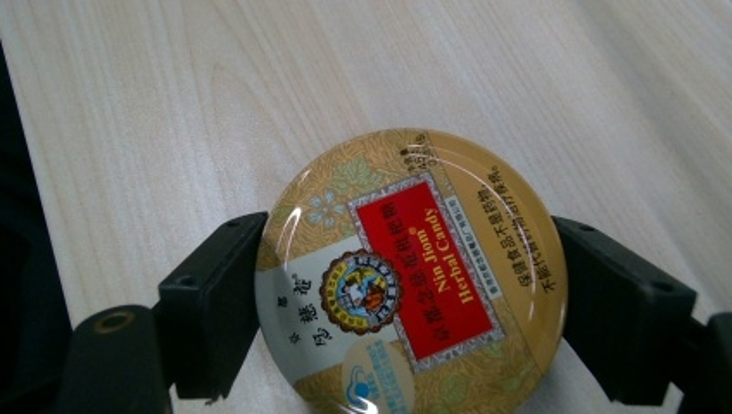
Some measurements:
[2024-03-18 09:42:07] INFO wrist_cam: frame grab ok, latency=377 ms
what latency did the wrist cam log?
It logged a latency of 377 ms.
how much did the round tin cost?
can't tell from the photo
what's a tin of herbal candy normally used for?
storing and carrying sweets
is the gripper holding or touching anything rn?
Yes, it has a round gold tin with a red label between its black fingers.
How far away from the viewer does the round candy tin at 413,275 sit? I need it in cm. Number only.
7.1
